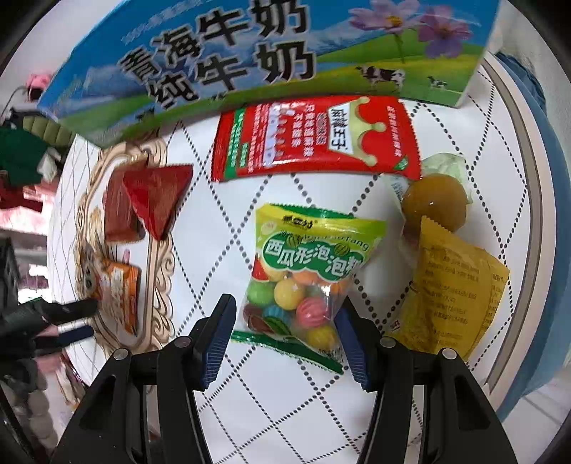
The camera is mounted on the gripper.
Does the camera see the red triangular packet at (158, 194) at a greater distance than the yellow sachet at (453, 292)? yes
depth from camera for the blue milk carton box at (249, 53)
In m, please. 0.096
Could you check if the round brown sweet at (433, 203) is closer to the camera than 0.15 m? yes
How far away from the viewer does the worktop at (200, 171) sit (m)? 0.169
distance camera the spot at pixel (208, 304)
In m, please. 0.164
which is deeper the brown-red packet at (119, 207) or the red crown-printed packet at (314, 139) brown-red packet
